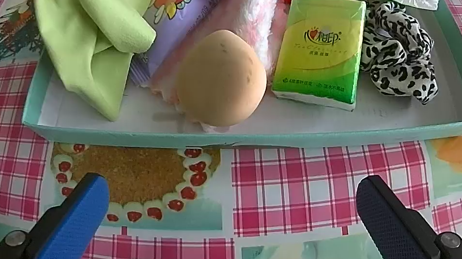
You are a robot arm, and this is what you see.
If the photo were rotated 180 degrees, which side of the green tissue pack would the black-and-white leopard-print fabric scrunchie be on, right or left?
left
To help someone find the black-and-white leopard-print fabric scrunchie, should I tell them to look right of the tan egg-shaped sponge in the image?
yes
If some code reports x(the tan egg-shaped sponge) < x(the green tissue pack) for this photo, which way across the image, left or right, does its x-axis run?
right
